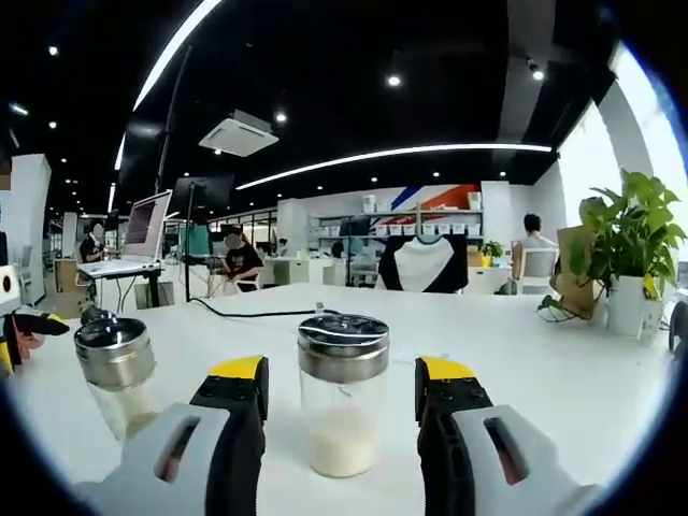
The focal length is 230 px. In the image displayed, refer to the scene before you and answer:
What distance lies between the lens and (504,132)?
2.511 m

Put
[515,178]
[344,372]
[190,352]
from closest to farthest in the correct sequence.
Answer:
[344,372]
[190,352]
[515,178]

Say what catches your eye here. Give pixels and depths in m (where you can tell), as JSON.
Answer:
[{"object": "glass seasoning bottle", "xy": [344, 403]}, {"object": "white table", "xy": [559, 376]}, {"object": "stand", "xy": [154, 290], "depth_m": 0.628}, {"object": "potted plant", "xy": [629, 258]}]

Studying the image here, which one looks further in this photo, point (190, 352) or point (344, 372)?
point (190, 352)

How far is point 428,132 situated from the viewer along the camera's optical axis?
3240mm

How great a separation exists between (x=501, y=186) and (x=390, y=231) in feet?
9.135

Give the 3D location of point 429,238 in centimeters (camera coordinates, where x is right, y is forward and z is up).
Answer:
(41.8, 102.9, 9.4)

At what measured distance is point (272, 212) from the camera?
5468 mm

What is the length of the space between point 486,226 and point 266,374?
4.925 meters

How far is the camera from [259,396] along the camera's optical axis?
73 mm

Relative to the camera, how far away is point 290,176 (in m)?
5.232

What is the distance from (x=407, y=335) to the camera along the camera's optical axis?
16.43 inches

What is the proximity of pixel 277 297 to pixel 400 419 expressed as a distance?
0.660 metres

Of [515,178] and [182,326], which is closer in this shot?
[182,326]

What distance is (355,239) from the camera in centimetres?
390.9

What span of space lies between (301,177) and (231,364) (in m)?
5.688

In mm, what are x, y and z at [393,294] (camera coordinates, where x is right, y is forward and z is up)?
(205, 869, -142)

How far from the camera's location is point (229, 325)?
17.64 inches
